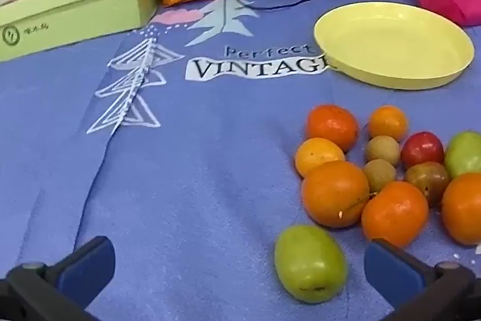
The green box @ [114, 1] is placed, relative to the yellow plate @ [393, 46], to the left in this shot.
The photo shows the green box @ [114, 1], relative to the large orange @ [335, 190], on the left.
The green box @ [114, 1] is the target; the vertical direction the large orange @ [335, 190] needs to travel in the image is up.
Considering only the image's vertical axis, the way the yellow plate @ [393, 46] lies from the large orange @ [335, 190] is up.
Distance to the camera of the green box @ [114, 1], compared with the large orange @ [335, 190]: farther.
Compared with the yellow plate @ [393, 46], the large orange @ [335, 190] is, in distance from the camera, closer.
